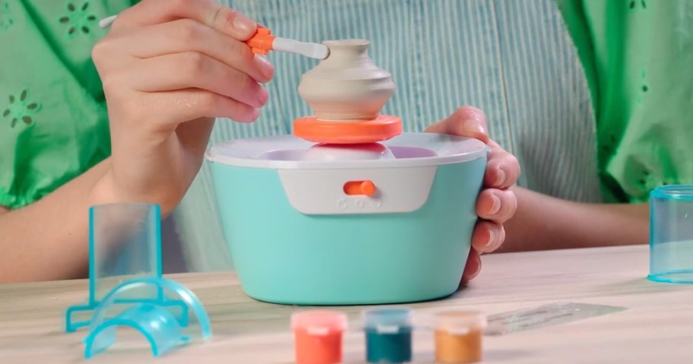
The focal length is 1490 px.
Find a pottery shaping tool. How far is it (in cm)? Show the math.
Pixel: (265, 42)
Opposite edges: (101, 20), (329, 52)
Apparent size = sqrt((329 - 101)^2 + (52 - 20)^2) = 230 px
True size ≈ 13.7 cm
Distance = focal length * true size / apparent size = 1490 * 13.7 / 230 = 88.8 cm
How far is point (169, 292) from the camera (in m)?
0.819
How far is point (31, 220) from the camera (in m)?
1.211
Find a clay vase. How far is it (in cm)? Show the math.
Pixel: (346, 83)
Opposite edges: (298, 90), (390, 77)
Apparent size = sqrt((390 - 298)^2 + (90 - 77)^2) = 93 px
True size ≈ 5.5 cm
Distance = focal length * true size / apparent size = 1490 * 5.5 / 93 = 88.1 cm
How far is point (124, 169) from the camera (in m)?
1.081
